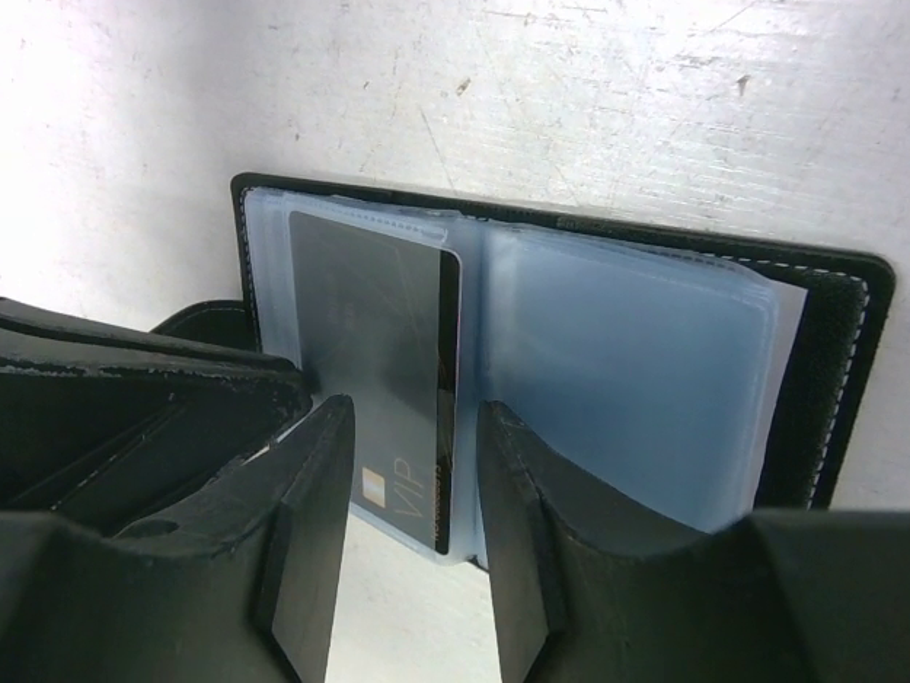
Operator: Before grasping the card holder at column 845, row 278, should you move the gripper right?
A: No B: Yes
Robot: B
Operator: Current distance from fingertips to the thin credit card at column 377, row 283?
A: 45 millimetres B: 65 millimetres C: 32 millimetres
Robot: C
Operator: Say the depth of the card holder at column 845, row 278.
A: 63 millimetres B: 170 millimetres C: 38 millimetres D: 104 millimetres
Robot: D
